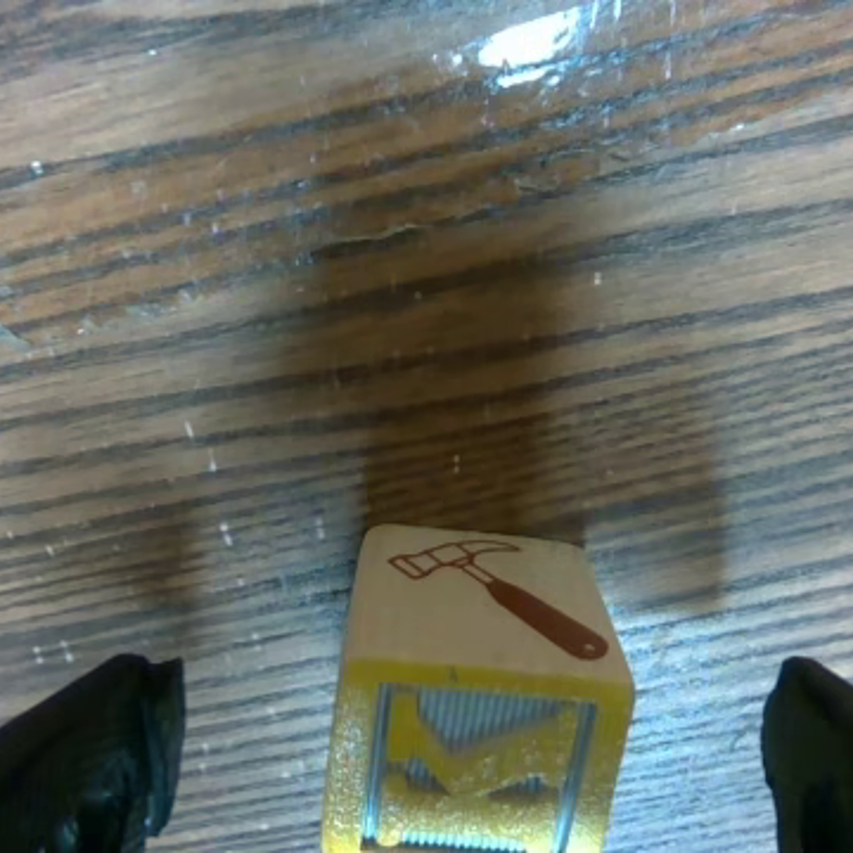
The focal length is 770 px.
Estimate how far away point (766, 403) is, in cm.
10.0
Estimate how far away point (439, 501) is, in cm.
10.4
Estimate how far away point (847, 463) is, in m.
0.102
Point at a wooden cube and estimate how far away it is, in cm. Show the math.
Location: (482, 714)
Edges: (340, 686), (628, 714)
Span in pixels = √((628 − 340)² + (714 − 686)²) = 289 px
Physical span ≈ 2.9 cm
Depth = focal length × physical span ÷ span in pixels = 770 × 2.9 ÷ 289 = 7.7 cm
